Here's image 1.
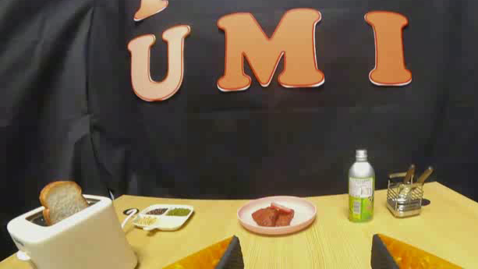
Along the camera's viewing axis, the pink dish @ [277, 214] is 594mm out.
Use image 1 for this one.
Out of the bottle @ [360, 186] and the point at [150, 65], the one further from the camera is the point at [150, 65].
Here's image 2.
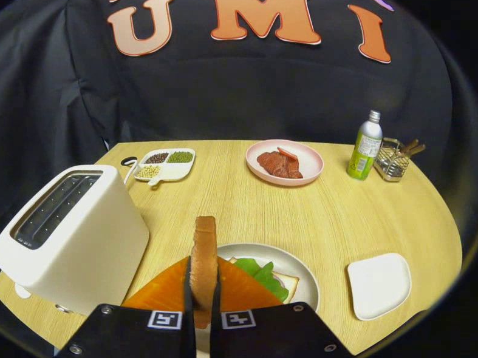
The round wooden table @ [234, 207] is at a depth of 397mm.
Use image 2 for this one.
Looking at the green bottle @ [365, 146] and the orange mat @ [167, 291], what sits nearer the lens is the orange mat.
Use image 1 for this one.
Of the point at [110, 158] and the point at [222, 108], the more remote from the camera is the point at [110, 158].
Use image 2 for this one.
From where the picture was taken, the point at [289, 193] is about 437mm away.
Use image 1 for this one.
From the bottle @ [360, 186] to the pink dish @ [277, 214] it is 217mm.
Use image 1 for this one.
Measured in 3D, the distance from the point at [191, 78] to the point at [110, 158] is 601mm.
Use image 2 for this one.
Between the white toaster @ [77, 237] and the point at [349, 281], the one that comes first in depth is the white toaster @ [77, 237].
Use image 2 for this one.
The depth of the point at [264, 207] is 396mm.
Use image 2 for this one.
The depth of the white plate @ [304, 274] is 240mm.
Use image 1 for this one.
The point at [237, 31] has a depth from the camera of 859mm.
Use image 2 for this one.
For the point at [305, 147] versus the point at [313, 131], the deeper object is the point at [313, 131].
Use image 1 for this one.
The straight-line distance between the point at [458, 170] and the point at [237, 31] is 1018mm.
